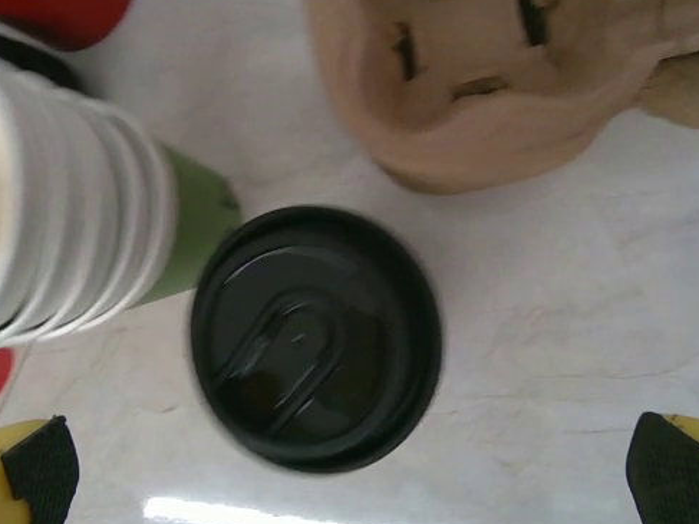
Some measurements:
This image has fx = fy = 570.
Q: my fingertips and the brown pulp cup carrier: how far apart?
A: roughly 176 millimeters
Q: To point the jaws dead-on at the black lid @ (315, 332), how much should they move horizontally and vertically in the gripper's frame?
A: left: 10 millimeters, down: 32 millimeters
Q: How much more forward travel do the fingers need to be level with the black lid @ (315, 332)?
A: roughly 76 millimeters
